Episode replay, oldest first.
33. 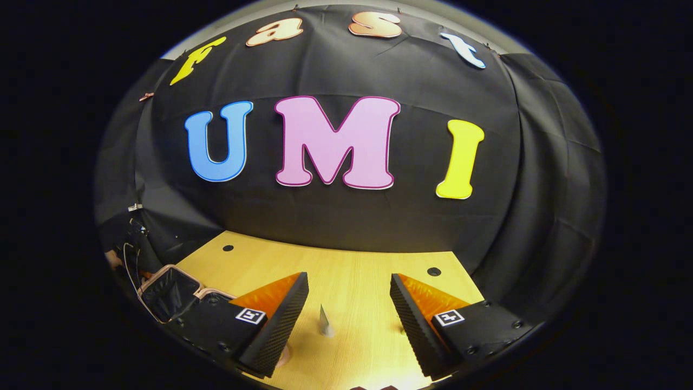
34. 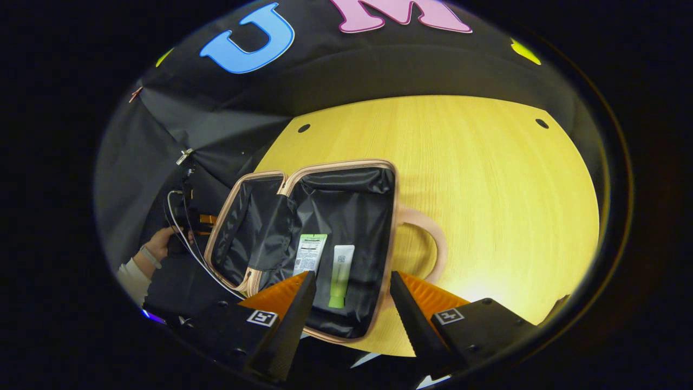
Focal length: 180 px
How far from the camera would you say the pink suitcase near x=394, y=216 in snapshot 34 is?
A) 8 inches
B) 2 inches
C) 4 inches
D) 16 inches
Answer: A
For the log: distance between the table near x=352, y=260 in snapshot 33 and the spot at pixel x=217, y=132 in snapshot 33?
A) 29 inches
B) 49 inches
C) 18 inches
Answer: A
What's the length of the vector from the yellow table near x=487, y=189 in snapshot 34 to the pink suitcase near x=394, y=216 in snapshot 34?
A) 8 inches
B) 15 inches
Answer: A
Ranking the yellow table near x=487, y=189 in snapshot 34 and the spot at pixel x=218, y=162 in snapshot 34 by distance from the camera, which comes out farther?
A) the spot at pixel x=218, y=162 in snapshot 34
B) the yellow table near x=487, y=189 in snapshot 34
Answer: A
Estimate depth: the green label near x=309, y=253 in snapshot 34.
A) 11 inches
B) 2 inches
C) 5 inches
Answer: A
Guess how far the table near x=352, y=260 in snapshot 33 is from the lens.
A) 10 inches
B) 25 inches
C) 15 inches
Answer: B
